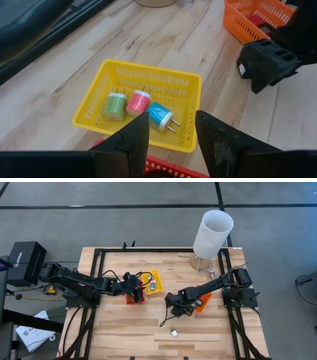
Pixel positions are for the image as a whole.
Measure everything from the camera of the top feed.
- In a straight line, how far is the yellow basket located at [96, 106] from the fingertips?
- ~160 mm
